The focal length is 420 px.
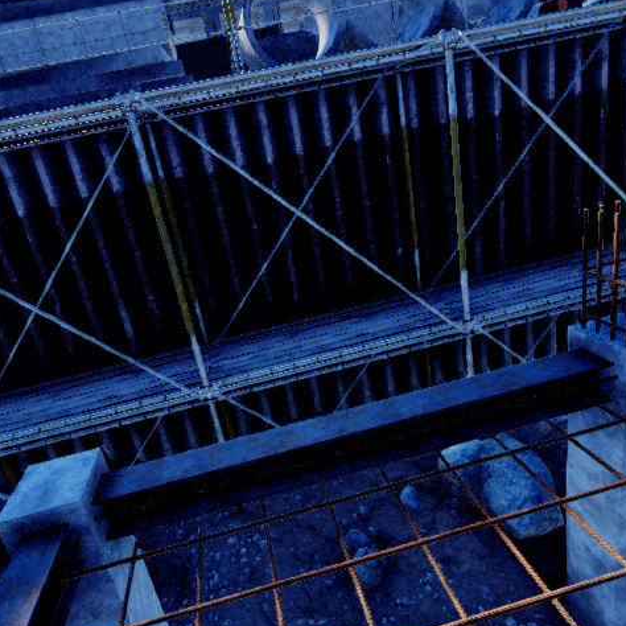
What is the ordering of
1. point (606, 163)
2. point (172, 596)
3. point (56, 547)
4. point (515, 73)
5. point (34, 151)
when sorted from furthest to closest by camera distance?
point (606, 163) → point (515, 73) → point (172, 596) → point (34, 151) → point (56, 547)

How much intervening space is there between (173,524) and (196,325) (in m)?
3.23

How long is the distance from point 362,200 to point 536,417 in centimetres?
455

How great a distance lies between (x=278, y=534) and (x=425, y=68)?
772cm

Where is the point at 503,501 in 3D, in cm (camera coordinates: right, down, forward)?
(247, 245, 608)

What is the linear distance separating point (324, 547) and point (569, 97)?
27.7 ft

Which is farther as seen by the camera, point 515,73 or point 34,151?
point 515,73

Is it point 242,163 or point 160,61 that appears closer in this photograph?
point 242,163

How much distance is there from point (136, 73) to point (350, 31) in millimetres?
4889

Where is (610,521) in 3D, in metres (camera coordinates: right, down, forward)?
(2.79, 1.95, 4.50)

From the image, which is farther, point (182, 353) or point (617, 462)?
point (182, 353)

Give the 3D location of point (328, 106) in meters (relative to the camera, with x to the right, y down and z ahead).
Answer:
(0.22, -3.37, 6.66)

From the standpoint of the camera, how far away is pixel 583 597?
529 cm

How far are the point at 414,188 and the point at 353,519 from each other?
215 inches

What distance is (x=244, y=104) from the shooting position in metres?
6.45

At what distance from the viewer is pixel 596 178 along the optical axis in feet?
27.1

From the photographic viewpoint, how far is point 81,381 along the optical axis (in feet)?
22.7

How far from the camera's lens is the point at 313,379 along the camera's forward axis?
8279 mm

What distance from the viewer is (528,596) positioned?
568 centimetres

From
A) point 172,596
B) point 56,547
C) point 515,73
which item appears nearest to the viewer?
point 56,547

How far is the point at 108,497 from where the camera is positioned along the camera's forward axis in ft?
10.6

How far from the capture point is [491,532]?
6.15 meters

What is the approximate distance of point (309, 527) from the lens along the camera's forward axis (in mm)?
6625
